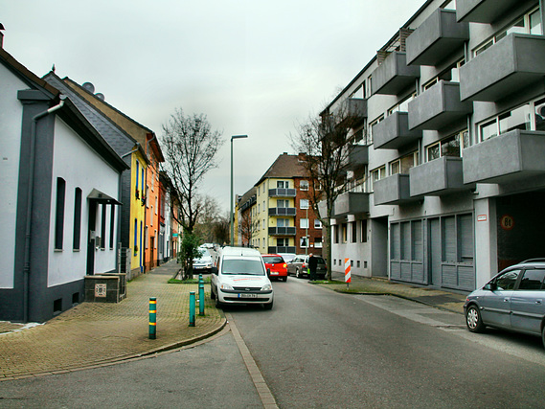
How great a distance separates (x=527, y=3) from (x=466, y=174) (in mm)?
5721

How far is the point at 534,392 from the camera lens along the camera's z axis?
6.15 metres

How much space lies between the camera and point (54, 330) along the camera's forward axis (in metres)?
9.69

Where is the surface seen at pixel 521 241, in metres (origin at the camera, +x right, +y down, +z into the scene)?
(8.92, 1.34, 17.78)

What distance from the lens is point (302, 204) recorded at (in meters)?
68.9

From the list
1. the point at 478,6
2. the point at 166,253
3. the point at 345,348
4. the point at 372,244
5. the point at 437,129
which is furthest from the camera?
the point at 166,253

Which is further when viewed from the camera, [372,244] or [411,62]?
[372,244]

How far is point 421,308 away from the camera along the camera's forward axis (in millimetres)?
15894

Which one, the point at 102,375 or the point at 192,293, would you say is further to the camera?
the point at 192,293

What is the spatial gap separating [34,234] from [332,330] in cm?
676

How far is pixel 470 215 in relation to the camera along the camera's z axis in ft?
63.4

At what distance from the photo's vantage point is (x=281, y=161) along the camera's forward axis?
72826 mm

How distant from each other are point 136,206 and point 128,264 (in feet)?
15.4

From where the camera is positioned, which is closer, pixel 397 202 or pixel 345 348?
pixel 345 348

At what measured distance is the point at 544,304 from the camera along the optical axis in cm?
861

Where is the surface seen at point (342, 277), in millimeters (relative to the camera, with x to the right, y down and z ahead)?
(4836, 5035, 34231)

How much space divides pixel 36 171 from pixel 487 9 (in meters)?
14.9

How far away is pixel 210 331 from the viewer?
10.4m

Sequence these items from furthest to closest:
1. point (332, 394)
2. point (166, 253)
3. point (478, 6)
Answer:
1. point (166, 253)
2. point (478, 6)
3. point (332, 394)

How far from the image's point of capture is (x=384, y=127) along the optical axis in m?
25.1

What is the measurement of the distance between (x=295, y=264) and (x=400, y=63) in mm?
16914

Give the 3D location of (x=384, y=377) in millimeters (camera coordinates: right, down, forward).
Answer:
(1536, 2377, 6791)

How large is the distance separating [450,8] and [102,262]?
17907 millimetres
